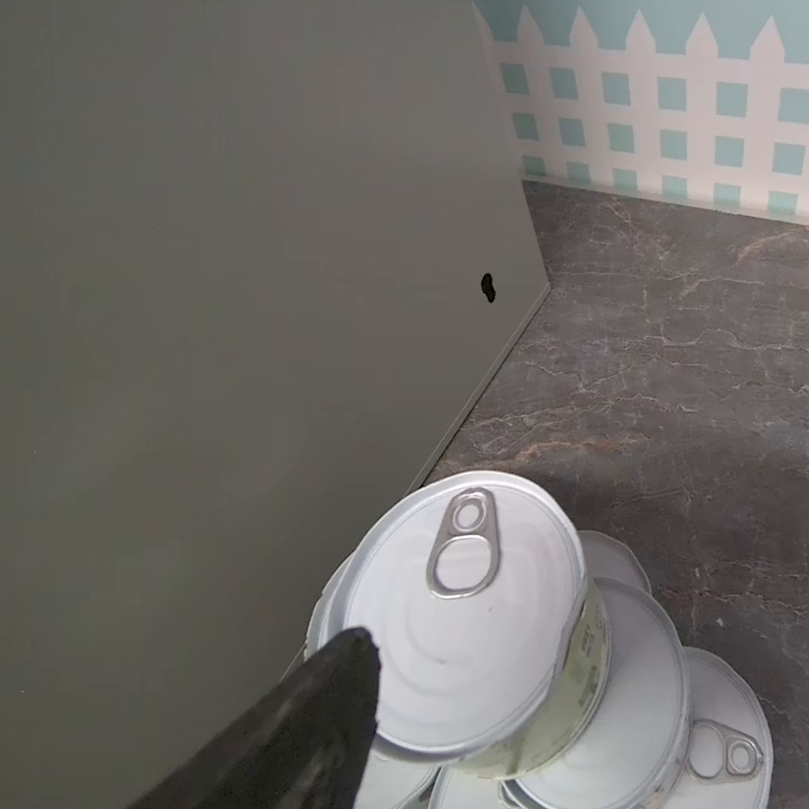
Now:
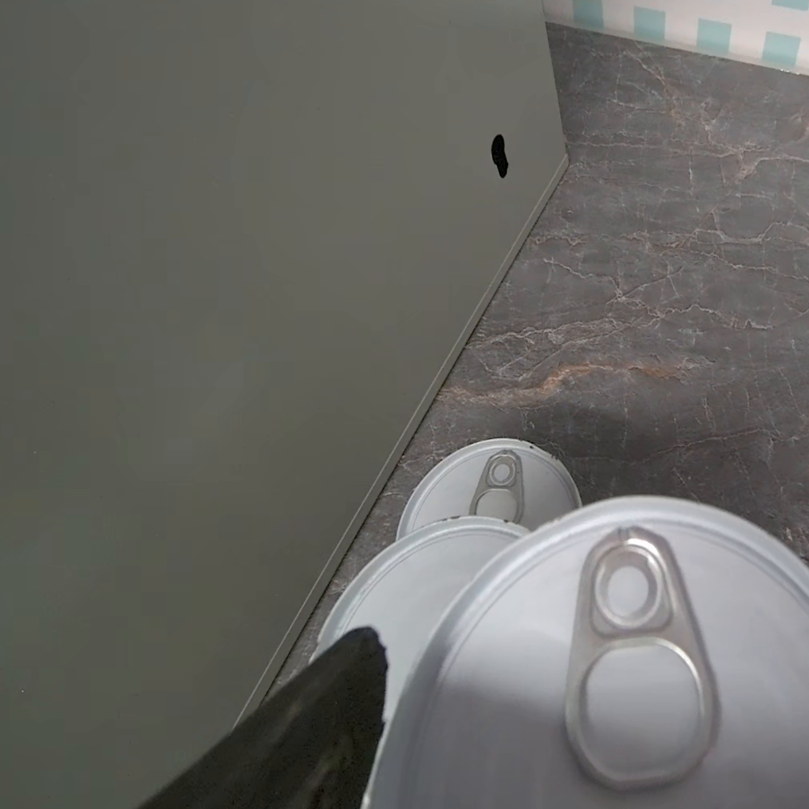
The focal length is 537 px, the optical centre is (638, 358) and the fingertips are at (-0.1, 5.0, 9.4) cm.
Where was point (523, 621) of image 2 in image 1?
[416, 530]
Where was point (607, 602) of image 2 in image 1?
[457, 521]
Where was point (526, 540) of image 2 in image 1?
[422, 493]
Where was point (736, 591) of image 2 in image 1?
[524, 518]
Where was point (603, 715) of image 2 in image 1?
[445, 568]
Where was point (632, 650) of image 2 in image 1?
[464, 541]
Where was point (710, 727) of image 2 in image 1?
[494, 573]
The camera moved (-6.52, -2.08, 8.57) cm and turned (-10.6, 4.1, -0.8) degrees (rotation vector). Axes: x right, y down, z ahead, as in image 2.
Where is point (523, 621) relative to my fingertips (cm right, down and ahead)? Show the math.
In image 1: (416, 530)
Lens distortion: small
Without the rotation = (416, 530) rotated by (10.6, -4.1, 0.8) degrees = (378, 426)
Disparity in y = 426 - 621 = -195 px
Pixels from centre = 426 - 358 = 68 px
Depth = (focal length · move down - pixels from centre · move ahead) / disparity = (537 · (-2.08) - 68 · 8.57) / (-195) = (-1116.96 - 582.76) / (-195) = -1699.72 / (-195) = 8.7 cm
Right of the camera ≈ -1.9 cm
Down from the camera ≈ 4.0 cm
From the fingertips = (right, down, depth) - fingertips = (-1.9, 4.0, 8.7) - (-0.1, 5.0, 9.4) = (-1.8, -1.0, -0.7) cm
Between the fingers? maybe
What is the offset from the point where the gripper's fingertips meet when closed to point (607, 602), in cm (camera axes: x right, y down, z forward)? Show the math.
In image 1: (457, 521)
Lens distortion: small
Without the rotation = (457, 521) rotated by (10.6, -4.1, 0.8) degrees = (419, 417)
Disparity in x = 419 - 607 = -188 px
Pixels from centre = 419 - 638 = -219 px
Depth = (focal length · move right - pixels from centre · move ahead) / disparity = (537 · (-6.52) - (-219) · 8.57) / (-188) = (-3501.24 - (-1876.83)) / (-188) = -1624.41 / (-188) = 8.6 cm
Right of the camera ≈ -0.5 cm
Down from the camera ≈ 3.7 cm
From the fingertips = (right, down, depth) - fingertips = (-0.5, 3.7, 8.6) - (-0.1, 5.0, 9.4) = (-0.4, -1.3, -0.8) cm
Between the fingers? maybe
